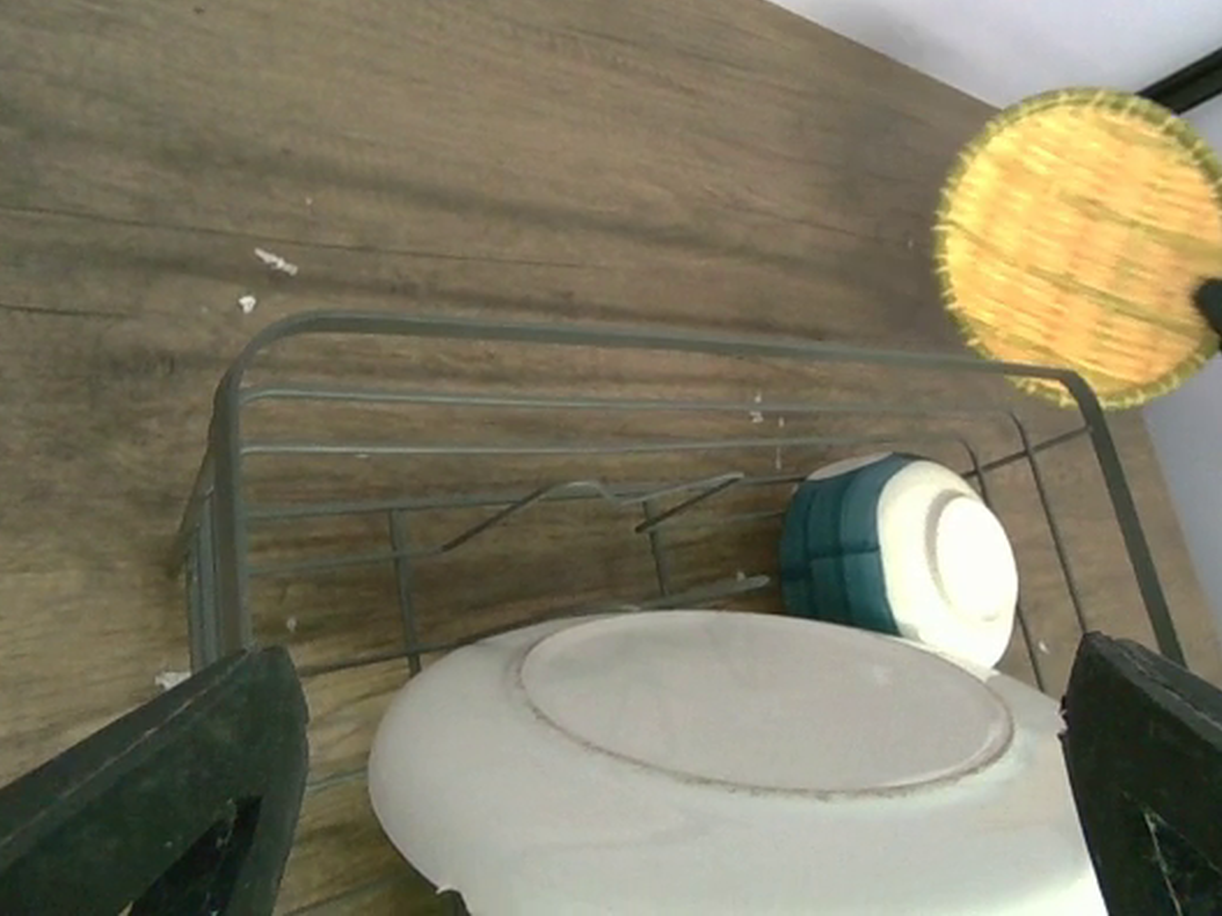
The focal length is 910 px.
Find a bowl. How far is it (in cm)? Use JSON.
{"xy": [903, 557], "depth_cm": 36.4}
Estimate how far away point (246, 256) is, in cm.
30.6
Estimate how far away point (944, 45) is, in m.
0.70
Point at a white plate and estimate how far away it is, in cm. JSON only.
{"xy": [764, 754], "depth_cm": 20.3}
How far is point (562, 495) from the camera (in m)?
0.36
